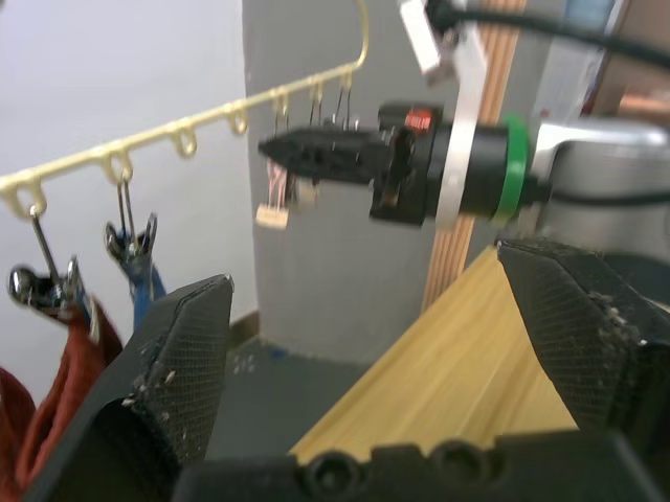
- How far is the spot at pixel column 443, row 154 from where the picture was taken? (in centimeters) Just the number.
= 18.3
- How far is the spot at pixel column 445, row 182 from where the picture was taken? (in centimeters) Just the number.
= 18.6
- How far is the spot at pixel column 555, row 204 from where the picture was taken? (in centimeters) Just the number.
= 18.7
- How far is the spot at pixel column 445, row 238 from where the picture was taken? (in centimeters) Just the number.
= 52.6
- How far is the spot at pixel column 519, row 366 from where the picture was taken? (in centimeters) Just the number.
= 40.2
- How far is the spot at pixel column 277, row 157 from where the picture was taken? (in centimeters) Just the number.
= 20.0
